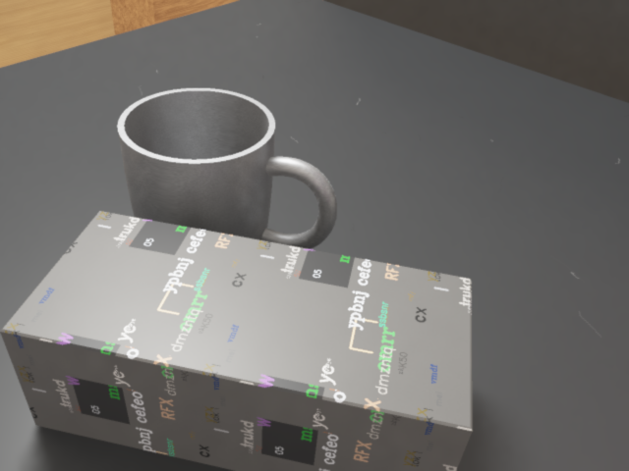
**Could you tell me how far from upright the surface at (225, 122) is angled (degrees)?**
1

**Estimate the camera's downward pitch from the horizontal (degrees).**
39

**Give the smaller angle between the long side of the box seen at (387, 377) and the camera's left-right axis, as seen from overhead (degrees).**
11

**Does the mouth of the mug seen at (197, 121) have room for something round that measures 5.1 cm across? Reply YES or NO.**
YES

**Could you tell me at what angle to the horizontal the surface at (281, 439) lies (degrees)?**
90

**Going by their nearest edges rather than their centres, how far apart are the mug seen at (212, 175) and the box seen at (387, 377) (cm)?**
1.6

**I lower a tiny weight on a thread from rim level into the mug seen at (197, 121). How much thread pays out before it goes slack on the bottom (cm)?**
8.2

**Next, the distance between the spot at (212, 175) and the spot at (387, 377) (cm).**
12.8

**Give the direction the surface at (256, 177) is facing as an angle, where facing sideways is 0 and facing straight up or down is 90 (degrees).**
1

